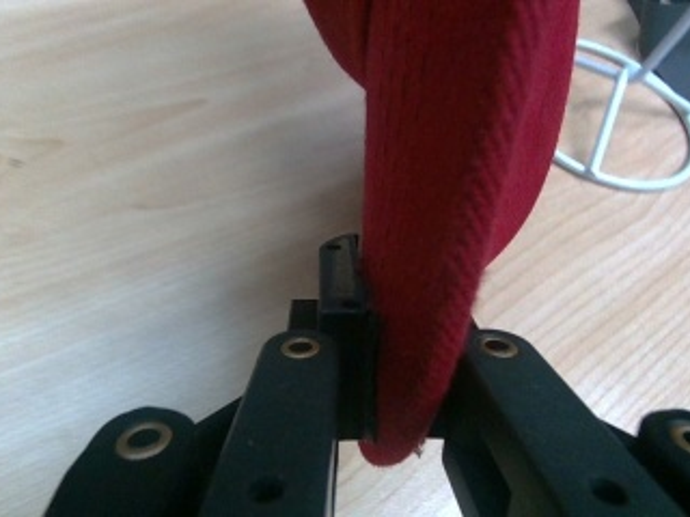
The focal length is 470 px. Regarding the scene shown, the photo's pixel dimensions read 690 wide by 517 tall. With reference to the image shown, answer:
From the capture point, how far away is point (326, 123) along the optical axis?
0.818 feet

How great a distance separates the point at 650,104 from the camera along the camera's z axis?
1.043 ft

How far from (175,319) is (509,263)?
0.151 metres

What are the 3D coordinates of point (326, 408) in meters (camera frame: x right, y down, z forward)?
(-0.002, 0.020, 0.061)

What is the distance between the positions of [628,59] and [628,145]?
9.0 centimetres

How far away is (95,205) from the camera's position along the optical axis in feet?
0.645

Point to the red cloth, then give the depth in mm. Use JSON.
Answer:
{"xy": [458, 216], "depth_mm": 66}

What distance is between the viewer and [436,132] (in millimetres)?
65

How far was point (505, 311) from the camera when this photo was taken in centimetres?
20.9

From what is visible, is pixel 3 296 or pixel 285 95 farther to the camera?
pixel 285 95

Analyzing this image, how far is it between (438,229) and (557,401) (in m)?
0.028

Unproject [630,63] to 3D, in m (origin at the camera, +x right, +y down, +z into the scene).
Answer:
(0.199, -0.137, 0.333)

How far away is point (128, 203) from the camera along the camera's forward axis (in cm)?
20.0

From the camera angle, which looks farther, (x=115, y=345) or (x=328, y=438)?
(x=115, y=345)

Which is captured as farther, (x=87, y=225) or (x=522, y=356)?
(x=87, y=225)

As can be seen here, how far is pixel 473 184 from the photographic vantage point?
2.51 inches

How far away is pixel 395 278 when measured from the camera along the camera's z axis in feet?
0.256

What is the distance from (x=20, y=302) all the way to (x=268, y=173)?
0.116 meters
